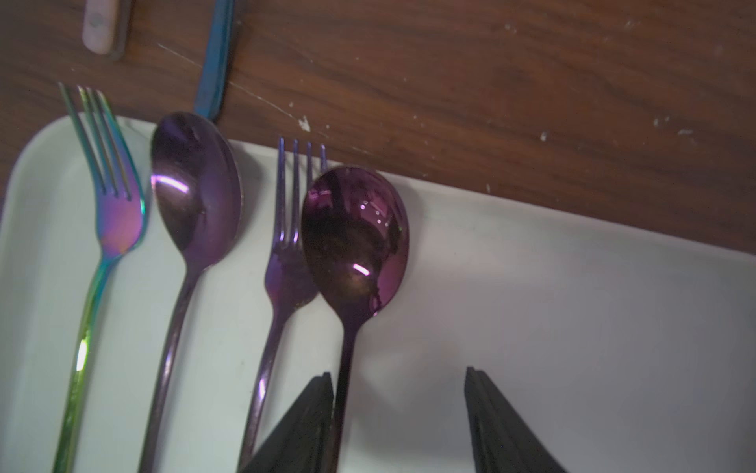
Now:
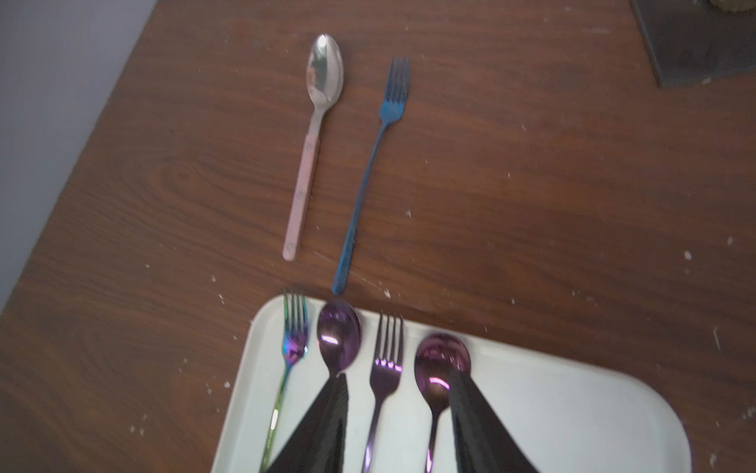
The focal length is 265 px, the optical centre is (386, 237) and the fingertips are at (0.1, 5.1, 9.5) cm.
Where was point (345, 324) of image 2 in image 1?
[197, 153]
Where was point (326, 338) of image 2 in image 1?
[163, 179]
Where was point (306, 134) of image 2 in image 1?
out of view
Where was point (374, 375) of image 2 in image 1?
[272, 270]
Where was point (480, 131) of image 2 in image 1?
out of view
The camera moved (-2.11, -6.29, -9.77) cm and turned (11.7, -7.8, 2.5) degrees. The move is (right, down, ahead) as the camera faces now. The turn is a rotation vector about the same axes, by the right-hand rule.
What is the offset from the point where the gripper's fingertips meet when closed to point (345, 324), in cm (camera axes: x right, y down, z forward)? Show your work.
Same point in image 1: (197, 153)
Lens distortion: small, but non-square pixels can throw off triangulation
Depth ≈ 20.5 cm
Right of the camera ≈ -3.2 cm
Down from the camera ≈ 6.2 cm
From the fingertips = (right, down, depth) − fingertips = (-3.2, 6.2, 20.5) − (0.1, 5.1, 9.5) = (-3.3, 1.1, 11.0) cm
Would the fingertips close on that exact spot? no
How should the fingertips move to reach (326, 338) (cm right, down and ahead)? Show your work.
Same point in image 1: (163, 179)
Lens distortion: small
With the camera's turn undone = (163, 179) rotated by (-11.7, 7.8, -2.5) degrees = (221, 245)
Parallax in x = 221 − 326 = -105 px
Pixels from centre = 221 − 386 = -165 px
Depth = (focal length × move right − pixels from centre × move ahead) / parallax = (265 × (-2.11) − (-165) × (-9.77)) / (-105) = (-559.15 − 1612.05) / (-105) = -2171.2 / (-105) = 20.7 cm
Right of the camera ≈ -4.7 cm
Down from the camera ≈ 7.3 cm
From the fingertips = (right, down, depth) − fingertips = (-4.7, 7.3, 20.7) − (0.1, 5.1, 9.5) = (-4.8, 2.2, 11.2) cm
Would the fingertips close on that exact spot? no
